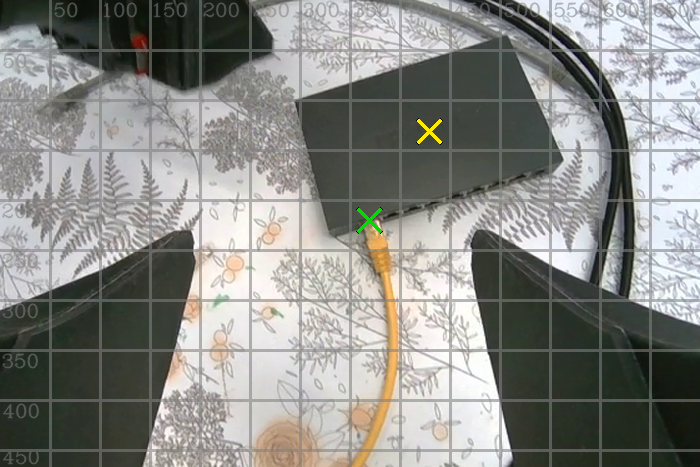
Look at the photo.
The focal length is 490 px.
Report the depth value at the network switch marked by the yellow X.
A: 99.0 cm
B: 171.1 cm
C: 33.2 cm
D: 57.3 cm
C: 33.2 cm

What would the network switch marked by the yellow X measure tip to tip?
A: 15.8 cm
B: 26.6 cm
A: 15.8 cm

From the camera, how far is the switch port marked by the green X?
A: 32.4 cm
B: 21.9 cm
A: 32.4 cm

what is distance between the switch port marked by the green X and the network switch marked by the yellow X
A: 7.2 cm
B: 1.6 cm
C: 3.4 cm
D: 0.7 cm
A: 7.2 cm

